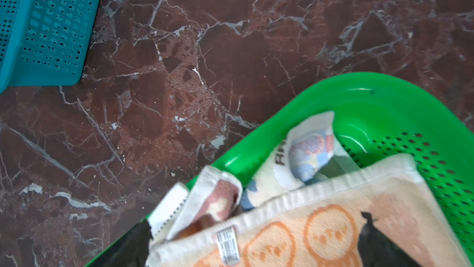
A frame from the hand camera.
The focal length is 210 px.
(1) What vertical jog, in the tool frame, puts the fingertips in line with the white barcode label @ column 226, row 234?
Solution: down by 70 mm
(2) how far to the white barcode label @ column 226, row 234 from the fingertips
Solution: 87 mm
